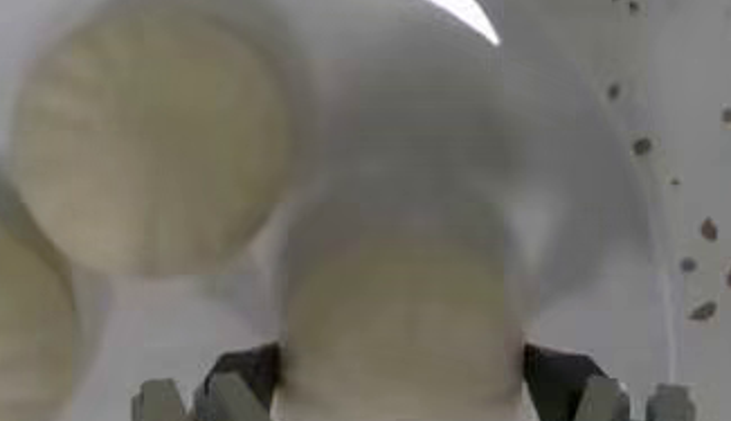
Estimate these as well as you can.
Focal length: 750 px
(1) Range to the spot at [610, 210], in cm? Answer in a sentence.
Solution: In this image, the depth of the spot at [610, 210] is roughly 24.9 cm.
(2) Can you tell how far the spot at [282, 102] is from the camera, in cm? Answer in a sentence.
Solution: The range from the camera to the spot at [282, 102] is 23.2 cm.
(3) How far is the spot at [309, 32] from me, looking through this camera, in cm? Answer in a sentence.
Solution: The spot at [309, 32] has a depth from the camera of 23.8 cm.
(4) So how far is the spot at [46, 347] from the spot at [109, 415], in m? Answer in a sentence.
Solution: The straight-line distance between the spot at [46, 347] and the spot at [109, 415] is 0.036 m.
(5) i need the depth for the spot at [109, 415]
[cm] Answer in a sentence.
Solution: Seen from the camera, the spot at [109, 415] lies at a depth of 23.8 cm.
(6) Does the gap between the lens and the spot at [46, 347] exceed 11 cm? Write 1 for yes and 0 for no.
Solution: 1
